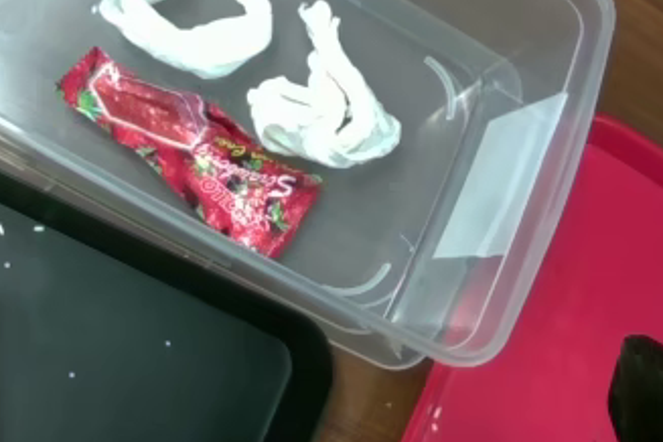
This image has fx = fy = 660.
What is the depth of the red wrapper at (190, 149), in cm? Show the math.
Real span ≈ 13.5 cm
Edge pixels: (73, 67), (298, 226)
Span in the image = sqrt((298 - 73)^2 + (226 - 67)^2) = 276 px
Distance = focal length * real span / span in the image = 660 * 13.5 / 276 = 32.3 cm
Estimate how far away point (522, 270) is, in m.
0.25
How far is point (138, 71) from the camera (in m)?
0.34
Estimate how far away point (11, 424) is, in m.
0.29
